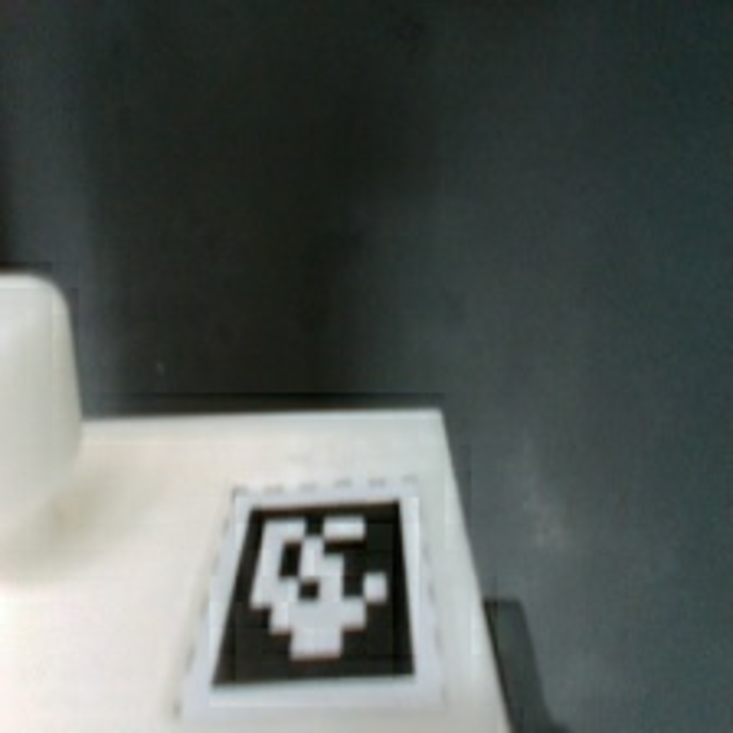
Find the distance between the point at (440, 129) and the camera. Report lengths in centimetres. around 12.3 cm
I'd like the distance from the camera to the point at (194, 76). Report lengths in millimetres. around 121 mm
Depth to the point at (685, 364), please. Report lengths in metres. around 0.134 m
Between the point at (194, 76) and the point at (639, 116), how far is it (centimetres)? around 10.4 cm
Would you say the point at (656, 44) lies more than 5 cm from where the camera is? yes
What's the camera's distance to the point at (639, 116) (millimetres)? around 122 mm
